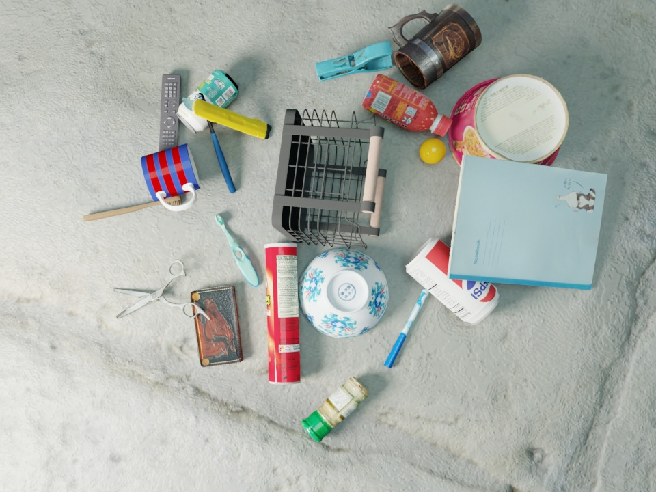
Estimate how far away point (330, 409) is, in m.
0.942
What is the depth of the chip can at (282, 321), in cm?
97.8
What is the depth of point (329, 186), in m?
0.835
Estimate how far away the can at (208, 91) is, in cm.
101.5
